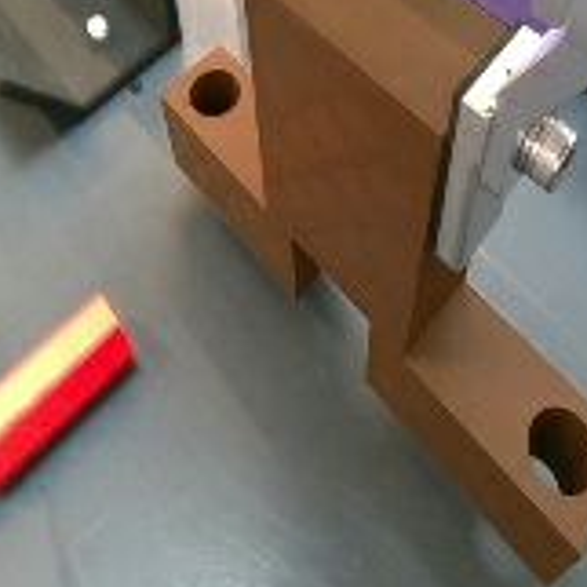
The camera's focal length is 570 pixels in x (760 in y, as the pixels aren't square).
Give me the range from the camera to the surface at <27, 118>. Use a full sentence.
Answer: The camera is separated from the surface at <27, 118> by 11 inches.
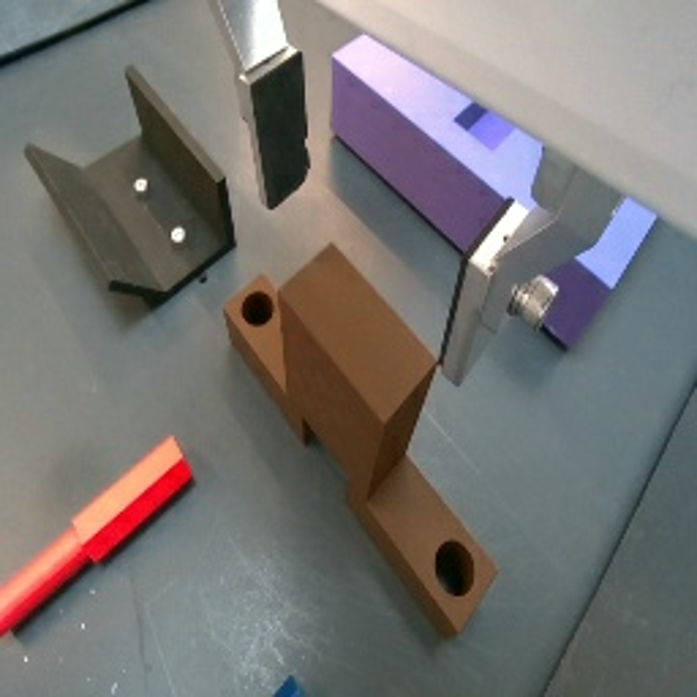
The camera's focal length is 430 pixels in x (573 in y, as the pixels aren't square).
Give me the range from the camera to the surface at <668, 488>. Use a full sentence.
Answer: The camera is separated from the surface at <668, 488> by 9 inches.
